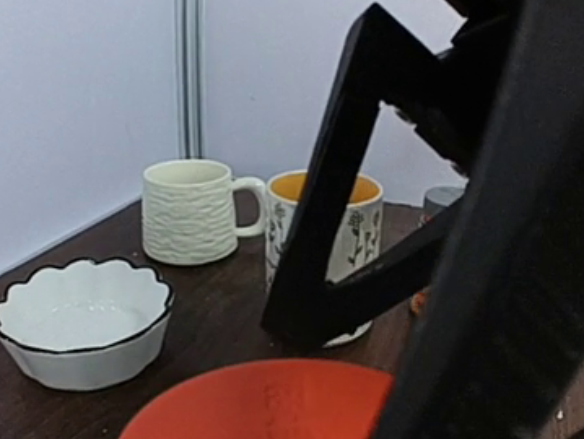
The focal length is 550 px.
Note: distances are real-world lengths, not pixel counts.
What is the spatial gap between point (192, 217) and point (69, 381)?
8.55 inches

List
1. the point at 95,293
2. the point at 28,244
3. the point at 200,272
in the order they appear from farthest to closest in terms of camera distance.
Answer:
1. the point at 28,244
2. the point at 200,272
3. the point at 95,293

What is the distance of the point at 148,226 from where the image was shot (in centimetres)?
53.7

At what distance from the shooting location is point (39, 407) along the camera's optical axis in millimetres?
336

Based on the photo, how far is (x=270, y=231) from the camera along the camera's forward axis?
0.40 meters

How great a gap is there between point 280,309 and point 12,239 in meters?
0.53

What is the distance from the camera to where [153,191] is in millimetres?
520

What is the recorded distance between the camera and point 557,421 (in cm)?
32.7

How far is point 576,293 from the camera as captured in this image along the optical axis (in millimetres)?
35

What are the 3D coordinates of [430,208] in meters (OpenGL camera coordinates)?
(0.108, 0.008, -0.418)

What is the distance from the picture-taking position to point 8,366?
0.37m

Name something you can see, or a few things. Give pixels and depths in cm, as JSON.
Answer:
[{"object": "scalloped bowl", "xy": [83, 322], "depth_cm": 41.9}]

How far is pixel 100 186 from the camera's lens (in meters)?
0.68

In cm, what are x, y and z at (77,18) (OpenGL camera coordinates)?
(-25.8, 24.0, -59.2)

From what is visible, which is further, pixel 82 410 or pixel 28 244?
pixel 28 244

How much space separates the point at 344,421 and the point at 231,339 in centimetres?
36.1

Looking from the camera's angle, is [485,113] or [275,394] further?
[485,113]

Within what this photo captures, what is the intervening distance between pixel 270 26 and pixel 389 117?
8.66 inches
